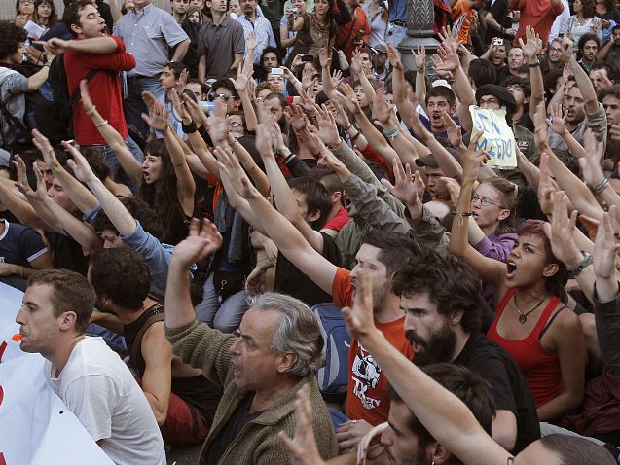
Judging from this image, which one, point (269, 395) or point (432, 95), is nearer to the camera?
point (269, 395)

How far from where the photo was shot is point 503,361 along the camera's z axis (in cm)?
337

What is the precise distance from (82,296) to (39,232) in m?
2.35

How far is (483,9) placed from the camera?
1391 cm

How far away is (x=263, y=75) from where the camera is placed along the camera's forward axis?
11.7 meters

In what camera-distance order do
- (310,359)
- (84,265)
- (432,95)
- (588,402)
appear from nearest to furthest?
(310,359)
(588,402)
(84,265)
(432,95)

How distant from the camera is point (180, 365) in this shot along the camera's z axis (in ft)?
15.0

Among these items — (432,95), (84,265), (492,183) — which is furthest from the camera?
(432,95)

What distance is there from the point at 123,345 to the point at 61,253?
1350 mm

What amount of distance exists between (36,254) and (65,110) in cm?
205

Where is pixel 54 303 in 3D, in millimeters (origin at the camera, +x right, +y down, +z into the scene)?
(-1018, 281, 3928)

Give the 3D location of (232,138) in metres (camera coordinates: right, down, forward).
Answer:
(-0.47, -0.57, 5.94)

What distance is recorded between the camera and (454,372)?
292cm

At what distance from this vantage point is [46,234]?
630cm

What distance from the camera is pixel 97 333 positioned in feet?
16.5

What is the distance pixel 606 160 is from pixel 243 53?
6087mm

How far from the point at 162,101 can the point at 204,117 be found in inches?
124

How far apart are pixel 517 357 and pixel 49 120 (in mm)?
5167

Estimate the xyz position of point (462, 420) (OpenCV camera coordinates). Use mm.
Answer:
(418, 516, 2670)

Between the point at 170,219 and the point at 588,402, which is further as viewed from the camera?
the point at 170,219

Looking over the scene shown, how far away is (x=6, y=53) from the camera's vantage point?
317 inches

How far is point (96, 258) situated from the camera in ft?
15.1

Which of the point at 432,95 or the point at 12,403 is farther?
the point at 432,95
